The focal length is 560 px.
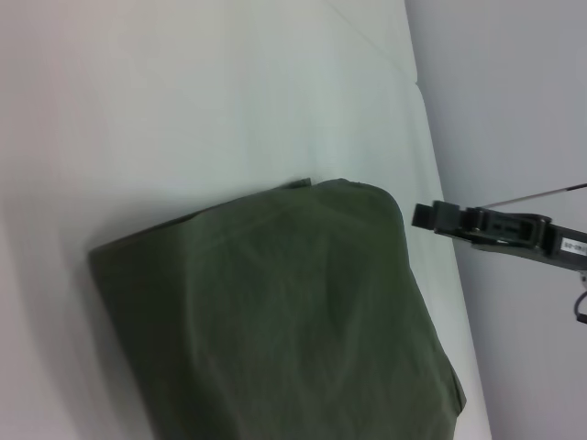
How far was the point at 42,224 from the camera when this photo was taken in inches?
8.62

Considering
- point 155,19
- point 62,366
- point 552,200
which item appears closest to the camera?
point 62,366

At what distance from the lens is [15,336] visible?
0.655 ft

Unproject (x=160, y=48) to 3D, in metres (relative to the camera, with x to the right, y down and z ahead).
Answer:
(-0.069, -0.096, 0.307)

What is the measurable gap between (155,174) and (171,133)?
30mm

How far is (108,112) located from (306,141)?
0.21 m

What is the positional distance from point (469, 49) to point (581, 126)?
0.616 ft

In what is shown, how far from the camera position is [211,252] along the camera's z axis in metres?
0.27

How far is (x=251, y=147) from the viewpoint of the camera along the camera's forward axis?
1.210ft

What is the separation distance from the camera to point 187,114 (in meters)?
0.32

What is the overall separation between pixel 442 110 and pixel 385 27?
170 mm

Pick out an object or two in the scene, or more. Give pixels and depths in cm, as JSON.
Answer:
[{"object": "shirt", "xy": [276, 321], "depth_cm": 28.9}]

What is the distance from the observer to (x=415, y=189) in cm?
69.4

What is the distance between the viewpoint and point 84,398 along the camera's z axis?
0.22 meters

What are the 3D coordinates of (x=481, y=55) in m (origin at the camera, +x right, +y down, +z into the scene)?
(0.276, -0.239, 0.801)

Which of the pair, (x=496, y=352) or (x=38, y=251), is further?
(x=496, y=352)

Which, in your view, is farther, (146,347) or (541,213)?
(541,213)

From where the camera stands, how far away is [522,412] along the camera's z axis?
2.566ft
